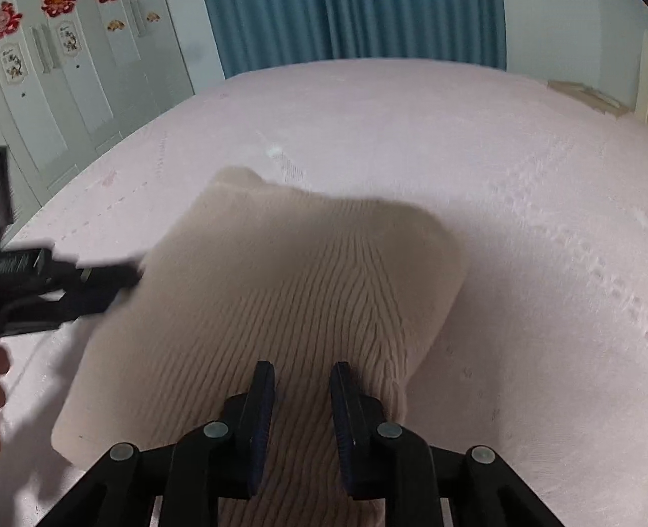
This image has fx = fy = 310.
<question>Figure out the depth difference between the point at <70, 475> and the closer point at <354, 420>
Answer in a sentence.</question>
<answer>Depth difference is 43 millimeters.</answer>
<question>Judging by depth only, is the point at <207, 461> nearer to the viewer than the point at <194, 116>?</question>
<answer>Yes</answer>
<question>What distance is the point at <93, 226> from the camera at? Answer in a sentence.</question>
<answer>It's about 381 millimeters away.</answer>
